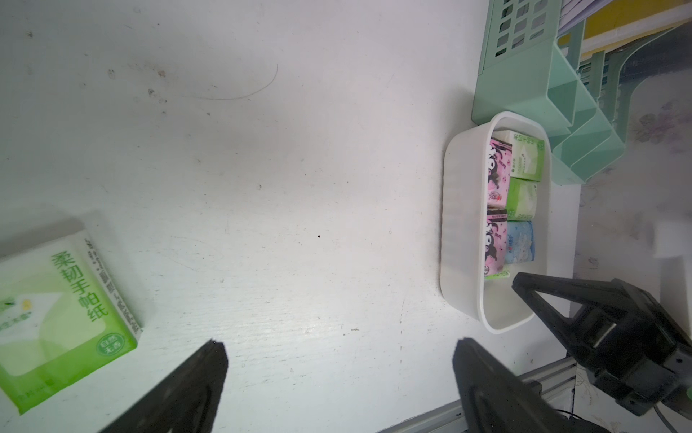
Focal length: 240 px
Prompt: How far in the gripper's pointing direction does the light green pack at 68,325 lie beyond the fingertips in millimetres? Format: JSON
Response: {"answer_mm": 30}

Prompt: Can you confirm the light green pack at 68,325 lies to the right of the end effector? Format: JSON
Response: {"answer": false}

